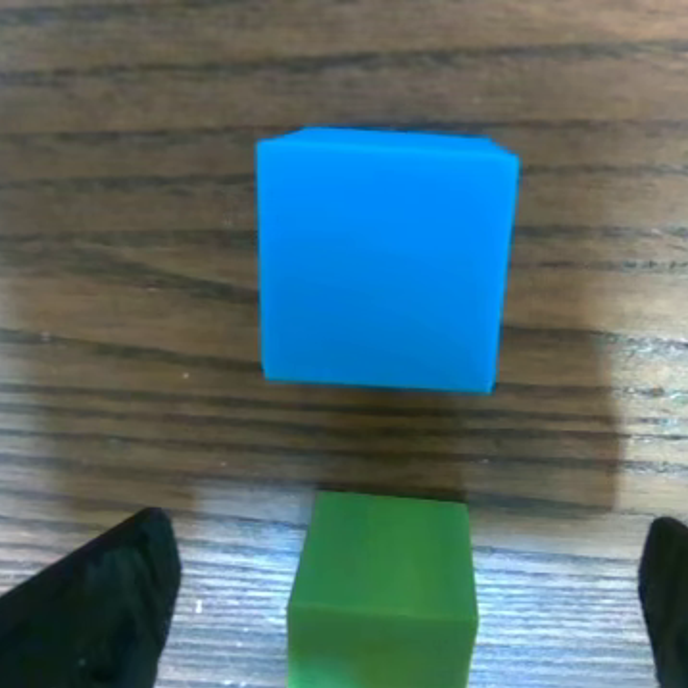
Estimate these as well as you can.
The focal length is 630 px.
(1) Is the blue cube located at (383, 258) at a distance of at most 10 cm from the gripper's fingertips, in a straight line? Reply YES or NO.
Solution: YES
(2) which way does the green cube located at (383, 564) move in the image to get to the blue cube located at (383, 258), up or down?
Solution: up
